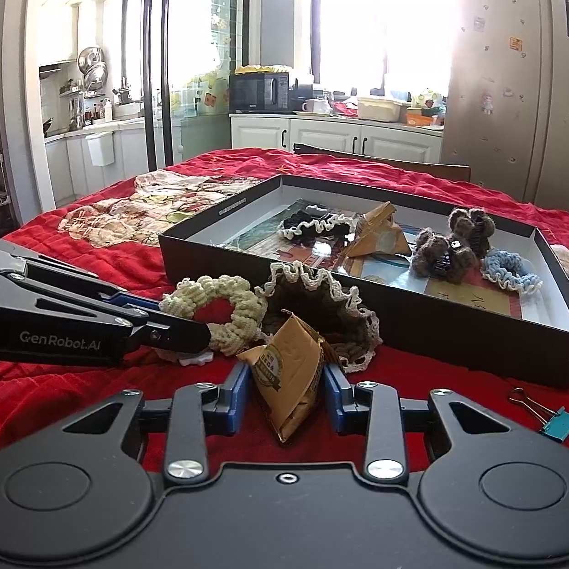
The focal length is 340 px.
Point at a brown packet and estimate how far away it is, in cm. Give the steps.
Pixel: (289, 375)
Edge pixels: (260, 345), (315, 404)
Apparent size = √((315 − 260)² + (404 − 345)²) = 81 px
True size ≈ 3.3 cm
Depth = focal length × true size / apparent size = 340 × 3.3 / 81 = 13.9 cm
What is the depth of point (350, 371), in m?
0.184
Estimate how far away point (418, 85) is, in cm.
172.3
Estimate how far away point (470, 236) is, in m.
0.279
